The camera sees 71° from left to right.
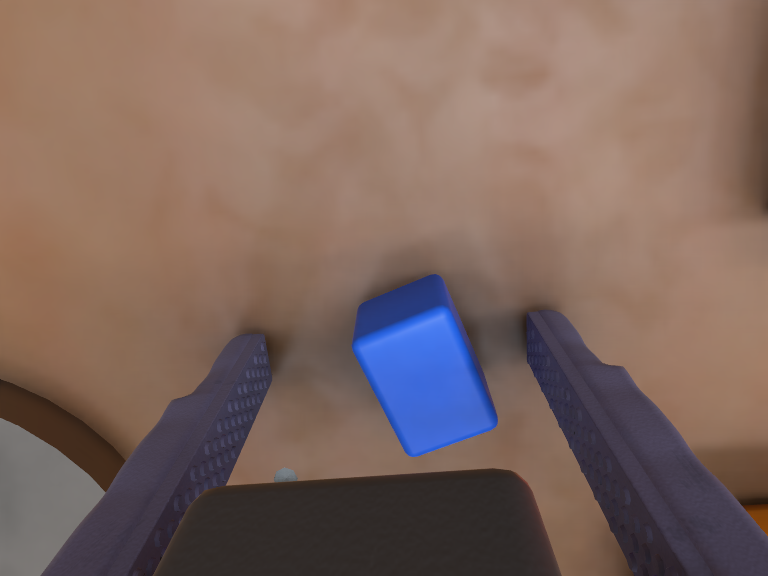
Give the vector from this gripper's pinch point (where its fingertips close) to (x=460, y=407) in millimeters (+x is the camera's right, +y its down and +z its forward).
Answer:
(17, 13, -25)

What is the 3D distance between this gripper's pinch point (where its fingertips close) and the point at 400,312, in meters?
0.03

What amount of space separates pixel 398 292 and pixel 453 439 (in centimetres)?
4.4

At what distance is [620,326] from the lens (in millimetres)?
166

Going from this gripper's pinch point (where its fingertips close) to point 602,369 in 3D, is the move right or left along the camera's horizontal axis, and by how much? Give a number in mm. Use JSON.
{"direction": "right", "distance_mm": 47}

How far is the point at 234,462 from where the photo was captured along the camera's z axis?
0.13 meters

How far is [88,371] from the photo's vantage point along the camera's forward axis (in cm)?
17.5

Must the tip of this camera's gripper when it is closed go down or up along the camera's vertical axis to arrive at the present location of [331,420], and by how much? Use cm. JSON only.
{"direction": "down", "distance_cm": 2.6}

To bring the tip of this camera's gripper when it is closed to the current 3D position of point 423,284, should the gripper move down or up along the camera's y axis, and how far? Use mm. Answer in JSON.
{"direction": "up", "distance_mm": 19}

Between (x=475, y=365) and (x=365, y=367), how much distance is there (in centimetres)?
2.9

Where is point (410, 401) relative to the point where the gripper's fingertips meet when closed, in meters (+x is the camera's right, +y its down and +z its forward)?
(0.003, 0.012, -0.026)

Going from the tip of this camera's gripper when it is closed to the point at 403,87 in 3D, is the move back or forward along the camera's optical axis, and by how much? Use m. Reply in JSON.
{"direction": "back", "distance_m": 0.024}

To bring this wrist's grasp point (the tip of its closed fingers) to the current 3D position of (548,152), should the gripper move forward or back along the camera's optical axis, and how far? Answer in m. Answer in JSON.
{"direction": "back", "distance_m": 0.019}

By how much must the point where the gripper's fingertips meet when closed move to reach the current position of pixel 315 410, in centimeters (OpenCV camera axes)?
(-2.7, 2.3, 1.1)

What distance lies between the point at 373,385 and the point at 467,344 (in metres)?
0.03

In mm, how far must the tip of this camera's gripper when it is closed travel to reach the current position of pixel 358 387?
20

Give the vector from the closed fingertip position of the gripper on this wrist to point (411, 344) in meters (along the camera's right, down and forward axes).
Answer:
(0.003, -0.004, -0.031)

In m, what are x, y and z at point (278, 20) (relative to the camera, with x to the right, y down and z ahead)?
(-0.027, -0.069, 0.138)

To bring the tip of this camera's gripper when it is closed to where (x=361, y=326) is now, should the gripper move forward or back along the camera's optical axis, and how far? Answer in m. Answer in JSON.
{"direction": "back", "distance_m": 0.023}

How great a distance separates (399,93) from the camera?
0.14 meters
